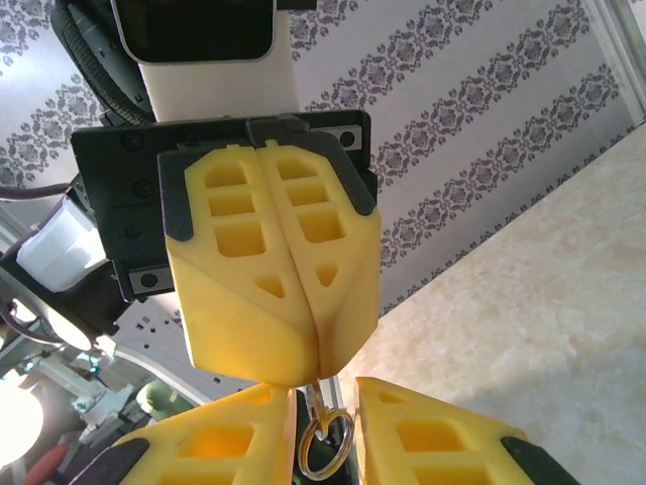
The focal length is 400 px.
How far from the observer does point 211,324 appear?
0.280 feet

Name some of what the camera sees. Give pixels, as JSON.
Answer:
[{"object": "small ring", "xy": [325, 441]}]

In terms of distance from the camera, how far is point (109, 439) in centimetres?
121.5

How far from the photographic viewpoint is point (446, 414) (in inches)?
2.81

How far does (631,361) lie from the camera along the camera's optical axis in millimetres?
388

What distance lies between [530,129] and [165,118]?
2.480 feet

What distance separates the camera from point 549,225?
0.623 metres

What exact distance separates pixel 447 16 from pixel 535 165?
1.030 ft

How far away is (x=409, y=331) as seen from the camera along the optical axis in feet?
2.145

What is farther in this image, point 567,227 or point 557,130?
point 557,130

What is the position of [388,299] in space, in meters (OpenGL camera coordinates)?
(0.133, -0.108, -0.815)

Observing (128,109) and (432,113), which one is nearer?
(128,109)

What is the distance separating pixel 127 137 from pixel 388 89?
0.632 metres

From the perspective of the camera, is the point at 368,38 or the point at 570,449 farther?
the point at 368,38

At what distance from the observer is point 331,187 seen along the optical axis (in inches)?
3.99

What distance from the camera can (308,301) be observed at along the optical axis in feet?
0.253

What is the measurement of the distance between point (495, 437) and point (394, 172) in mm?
694

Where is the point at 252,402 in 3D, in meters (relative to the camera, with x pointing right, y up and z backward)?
(-0.014, -0.030, -0.077)
